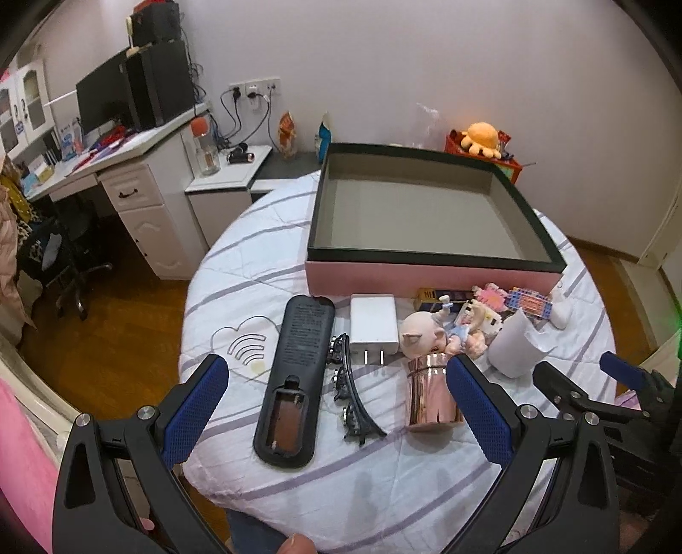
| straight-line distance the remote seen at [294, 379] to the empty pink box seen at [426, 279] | 5.7in |
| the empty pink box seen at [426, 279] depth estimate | 9.1in |
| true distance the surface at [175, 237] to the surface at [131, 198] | 10.5in |
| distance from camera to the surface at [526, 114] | 32.6in |
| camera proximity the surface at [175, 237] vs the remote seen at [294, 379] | the remote seen at [294, 379] |
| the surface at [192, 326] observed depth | 9.0in |
